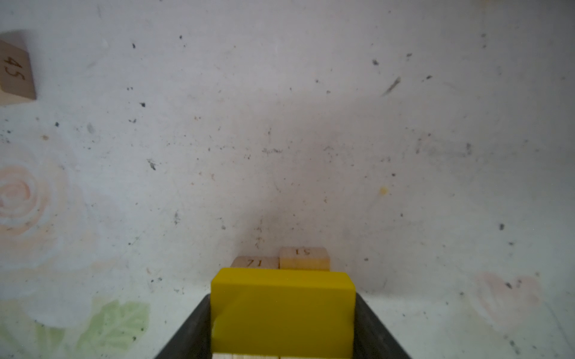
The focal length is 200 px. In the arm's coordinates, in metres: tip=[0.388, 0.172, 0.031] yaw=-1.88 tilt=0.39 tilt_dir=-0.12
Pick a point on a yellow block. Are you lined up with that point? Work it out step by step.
Yellow block: pixel (283, 310)
Spot straight below the gripper: (280, 305)
Offset right in the image ≈ 0.003 m
Offset up in the image ≈ 0.005 m (as if seen from straight overhead; perspective puts the point's pixel below the landing spot)
Image right, in the arm's axes = (cos(yaw), sin(yaw)) = (cos(-1.88), sin(-1.88)) = (-0.304, -0.953)
Image up, in the arm's axes = (-sin(yaw), cos(yaw)) = (0.953, -0.304)
Move = offset right · image right + offset up · image up = 0.003 · (-0.304, -0.953) + 0.005 · (0.953, -0.304) = (0.004, -0.004) m
Target = tip + move = (0.388, 0.172) + (0.004, -0.004) = (0.392, 0.168) m
Length of the move = √(0.004² + (-0.004)²) = 0.006 m
Lined up (within 0.02 m)? 0.006 < 0.02, so yes
